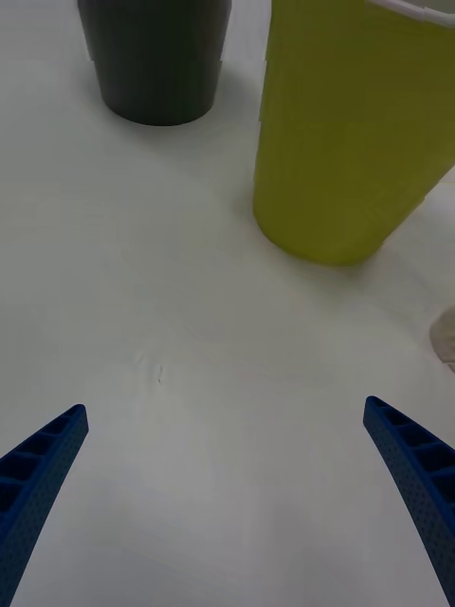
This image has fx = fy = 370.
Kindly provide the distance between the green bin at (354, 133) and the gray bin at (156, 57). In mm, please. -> 270 millimetres
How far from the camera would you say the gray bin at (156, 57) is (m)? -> 0.401 metres
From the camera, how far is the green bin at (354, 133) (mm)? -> 248 millimetres
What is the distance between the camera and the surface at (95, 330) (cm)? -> 31.3 centimetres
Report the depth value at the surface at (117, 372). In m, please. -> 0.296 metres
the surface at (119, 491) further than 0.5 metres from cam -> no
